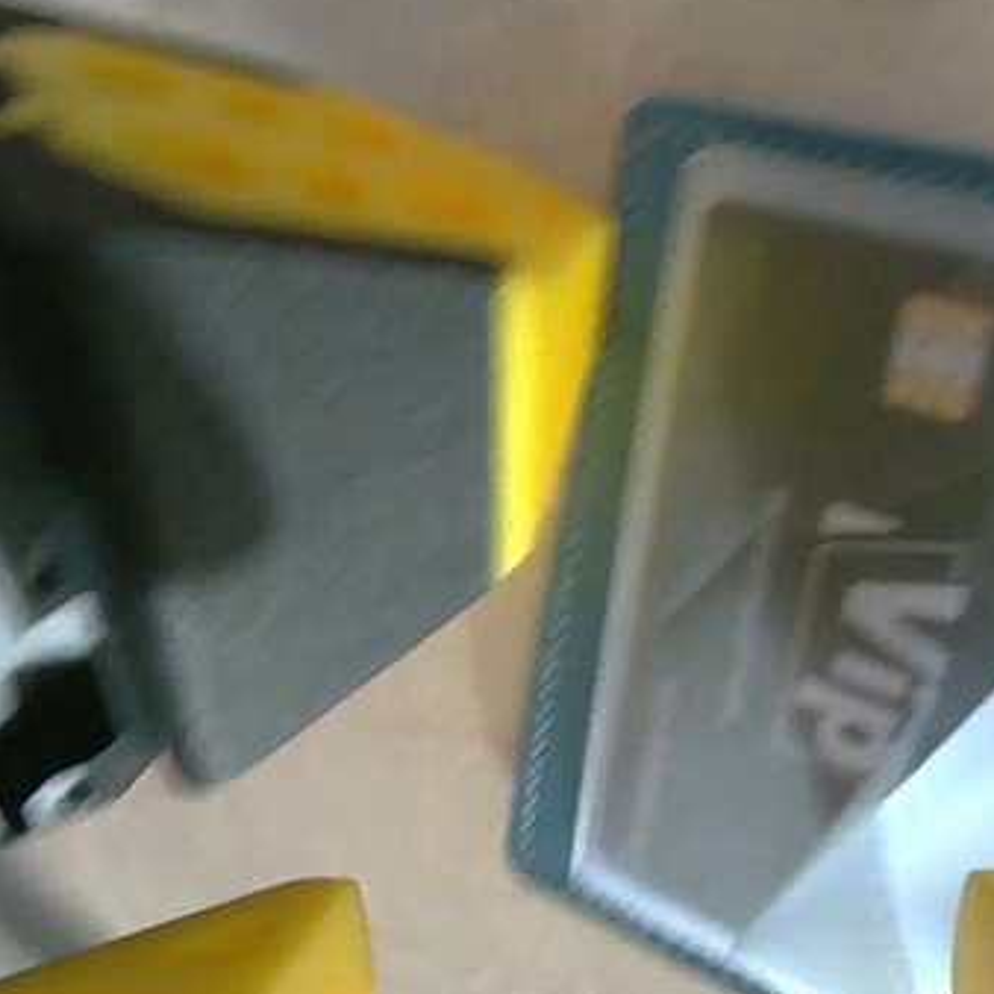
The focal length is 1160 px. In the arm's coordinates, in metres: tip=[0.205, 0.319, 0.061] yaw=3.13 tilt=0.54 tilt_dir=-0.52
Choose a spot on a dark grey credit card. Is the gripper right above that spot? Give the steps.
Dark grey credit card: pixel (889, 571)
Where the gripper would land: (849, 723)
Offset right in the picture ≈ 0.004 m
Offset up in the picture ≈ 0.019 m
Picture right, in the arm's axes = (cos(yaw), sin(yaw)) = (cos(3.13), sin(3.13)) = (-1.000, 0.012)
Picture up, in the arm's axes = (-sin(yaw), cos(yaw)) = (-0.012, -1.000)
Move = offset right · picture right + offset up · picture up = 0.004 · (-1.000, 0.012) + 0.019 · (-0.012, -1.000) = (-0.004, -0.019) m
New position = tip + move = (0.205, 0.319) + (-0.004, -0.019) = (0.201, 0.300) m
Distance to move = √((-0.004)² + (-0.019)²) = 0.019 m
Lined up (within 0.02 m)? 0.019 < 0.02, so yes
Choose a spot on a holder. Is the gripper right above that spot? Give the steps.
Holder: pixel (598, 645)
Where the gripper would land: (849, 723)
Offset right in the picture ≈ -0.034 m
Offset up in the picture ≈ 0.005 m
Picture right, in the arm's axes = (cos(yaw), sin(yaw)) = (cos(3.13), sin(3.13)) = (-1.000, 0.012)
Picture up, in the arm's axes = (-sin(yaw), cos(yaw)) = (-0.012, -1.000)
Move = offset right · picture right + offset up · picture up = -0.034 · (-1.000, 0.012) + 0.005 · (-0.012, -1.000) = (0.034, -0.005) m
New position = tip + move = (0.205, 0.319) + (0.034, -0.005) = (0.239, 0.314) m
Distance to move = √(0.034² + (-0.005)²) = 0.034 m
Lined up (within 0.02 m)? 0.034 ≥ 0.02, so no
